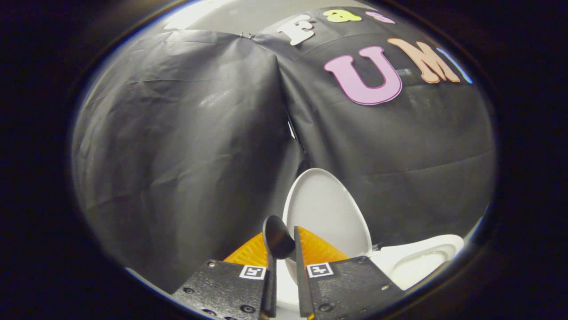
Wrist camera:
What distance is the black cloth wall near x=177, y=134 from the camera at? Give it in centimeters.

29.1 cm

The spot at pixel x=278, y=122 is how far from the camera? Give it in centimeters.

52.0 cm

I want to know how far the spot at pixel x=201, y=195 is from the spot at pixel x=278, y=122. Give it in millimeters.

391 mm

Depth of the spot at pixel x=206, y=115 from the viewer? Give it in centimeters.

34.2 cm

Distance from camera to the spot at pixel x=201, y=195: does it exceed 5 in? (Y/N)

Y

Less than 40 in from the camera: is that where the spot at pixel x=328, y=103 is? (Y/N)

Y

